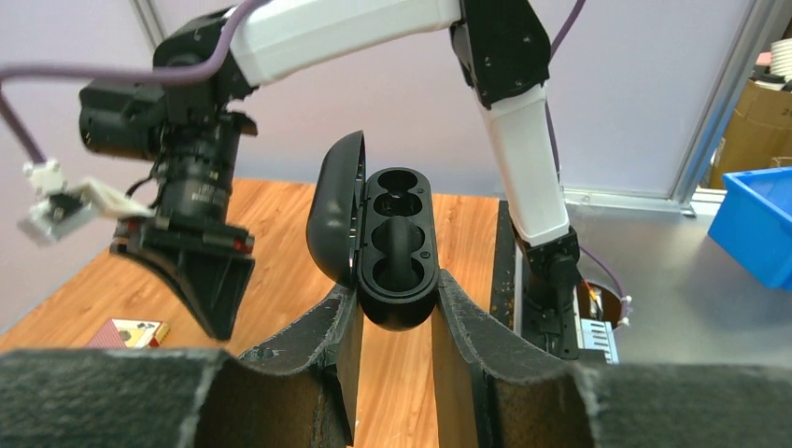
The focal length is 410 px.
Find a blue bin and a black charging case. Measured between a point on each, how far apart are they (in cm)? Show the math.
Blue bin: at (756, 224), depth ≈ 57.7 cm
Black charging case: at (400, 311), depth ≈ 11.0 cm
Offset in the image plane ≈ 51.3 cm
Depth offset = 57.7 - 11.0 = 46.7 cm
Distance = √(offset in the image plane² + depth offset²) = √(51.3² + 46.7²) = 69.4 cm
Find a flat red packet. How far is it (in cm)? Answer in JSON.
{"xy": [131, 332], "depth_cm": 56.2}
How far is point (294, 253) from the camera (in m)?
0.705
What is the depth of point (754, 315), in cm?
54.6
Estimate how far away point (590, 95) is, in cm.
69.3
